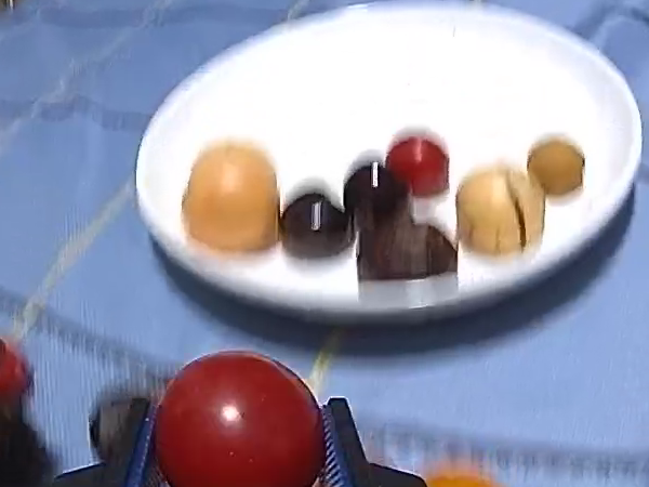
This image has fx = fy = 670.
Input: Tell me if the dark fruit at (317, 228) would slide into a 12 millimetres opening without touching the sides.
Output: Nope.
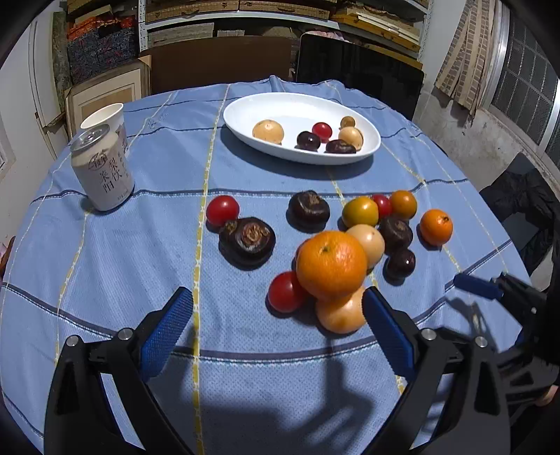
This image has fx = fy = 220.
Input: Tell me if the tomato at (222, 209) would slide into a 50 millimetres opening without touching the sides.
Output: Yep.
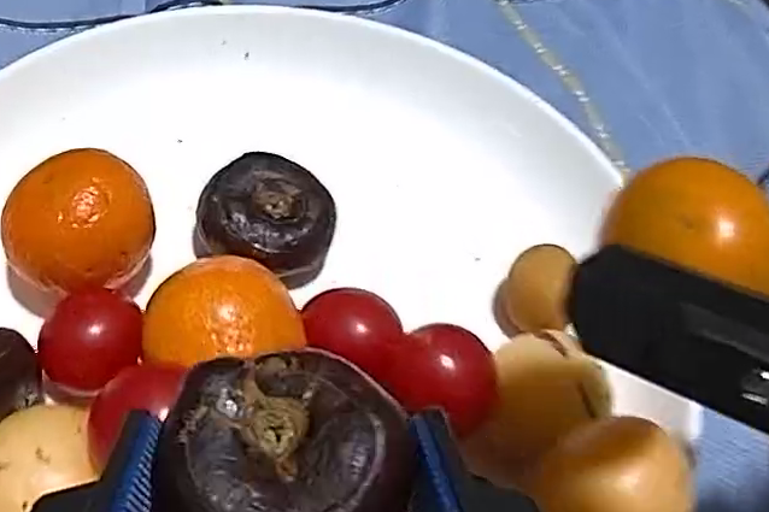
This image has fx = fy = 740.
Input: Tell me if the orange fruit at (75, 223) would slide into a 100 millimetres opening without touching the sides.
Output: Yep.
